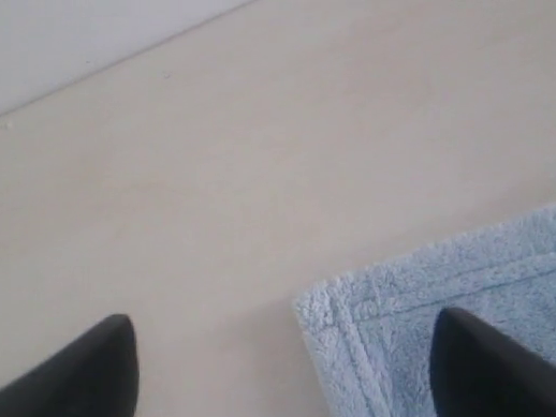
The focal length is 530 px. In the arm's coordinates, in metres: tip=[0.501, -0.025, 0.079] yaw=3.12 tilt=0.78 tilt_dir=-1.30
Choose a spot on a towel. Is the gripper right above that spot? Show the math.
Towel: at (544, 276)
Spot straight below the gripper: (356, 406)
Offset right in the image ≈ 0.076 m
Offset up in the image ≈ 0.048 m
Image right, in the arm's axes = (cos(yaw), sin(yaw)) = (cos(3.12), sin(3.12)) = (-1.000, 0.022)
Image up, in the arm's axes = (-sin(yaw), cos(yaw)) = (-0.022, -1.000)
Move = offset right × image right + offset up × image up = 0.076 × (-1.000, 0.022) + 0.048 × (-0.022, -1.000) = (-0.077, -0.046) m
New position = tip + move = (0.501, -0.025) + (-0.077, -0.046) = (0.424, -0.071) m
Length of the move = √((-0.077)² + (-0.046)²) = 0.090 m
Lined up (within 0.02 m)? 0.090 ≥ 0.02, so no
